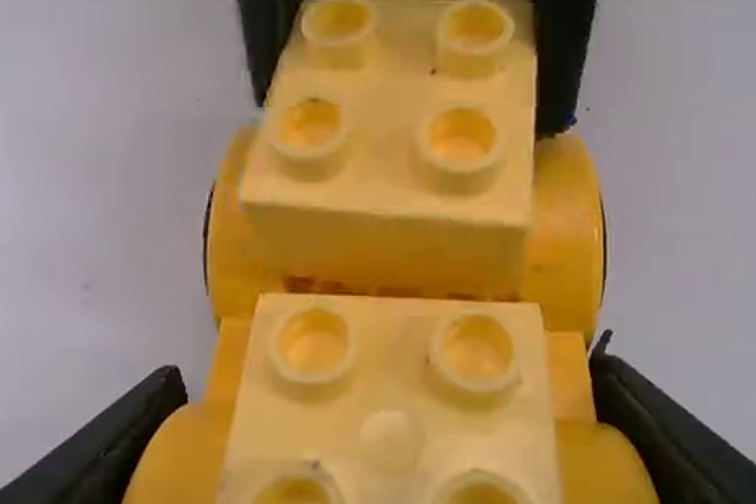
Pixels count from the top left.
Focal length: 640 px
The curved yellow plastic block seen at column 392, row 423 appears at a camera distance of 2.5 inches.
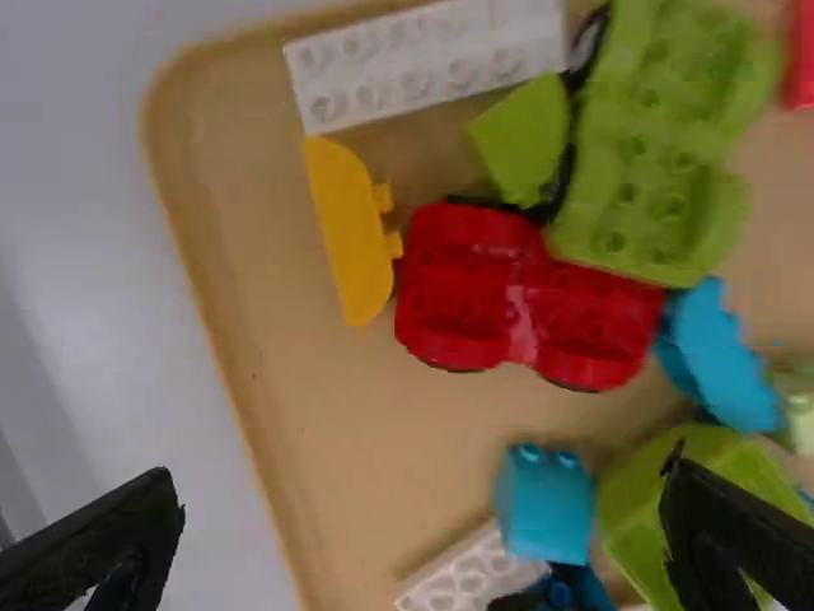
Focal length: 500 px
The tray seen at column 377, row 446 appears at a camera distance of 8.5 inches.
